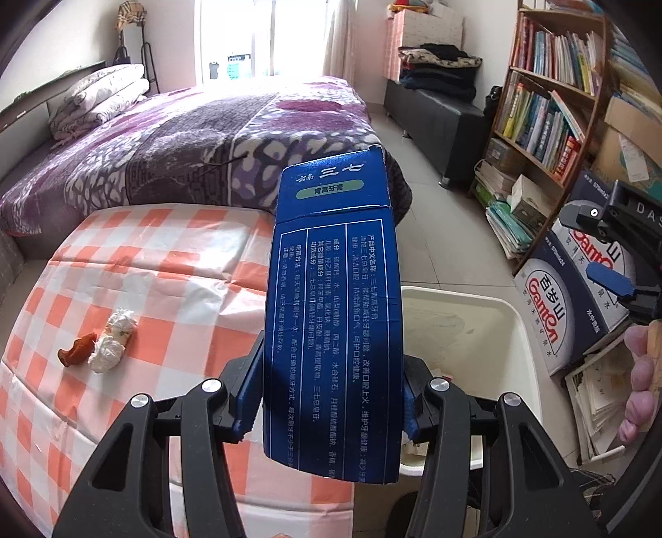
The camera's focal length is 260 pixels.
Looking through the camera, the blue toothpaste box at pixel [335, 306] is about 100mm away.
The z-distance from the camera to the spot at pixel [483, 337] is 350mm.
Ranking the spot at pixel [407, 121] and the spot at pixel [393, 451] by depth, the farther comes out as the spot at pixel [407, 121].
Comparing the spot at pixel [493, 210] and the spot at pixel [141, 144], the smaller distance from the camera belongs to the spot at pixel [141, 144].
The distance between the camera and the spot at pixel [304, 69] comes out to 1803mm.
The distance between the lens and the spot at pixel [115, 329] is 212mm.
